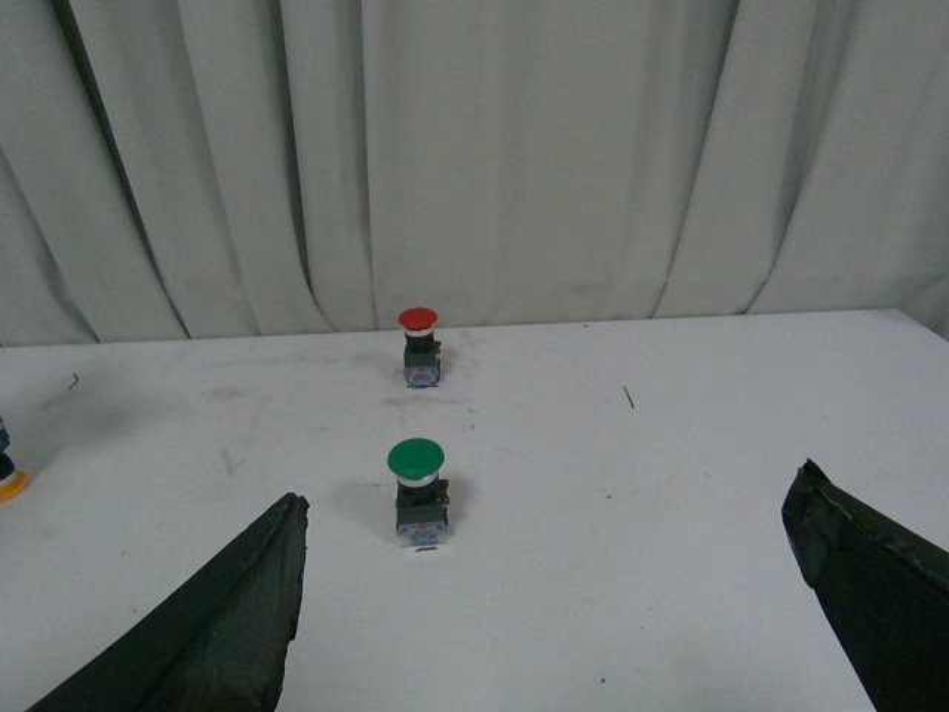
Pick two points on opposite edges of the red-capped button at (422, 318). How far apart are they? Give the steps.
Actual size ≈ 3.6 cm
Opposite edges: (399, 318), (436, 318)
Size in the image = 436 - 399 = 37 px
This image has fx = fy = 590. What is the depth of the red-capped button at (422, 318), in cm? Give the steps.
Depth = focal length * actual size / size in the image = 590 * 3.6 / 37 = 57.4 cm
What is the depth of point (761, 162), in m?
0.60
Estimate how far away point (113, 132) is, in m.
0.56
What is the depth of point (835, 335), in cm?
67.6
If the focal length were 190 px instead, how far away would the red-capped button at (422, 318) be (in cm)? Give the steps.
Depth = focal length * actual size / size in the image = 190 * 3.6 / 37 = 18.5 cm
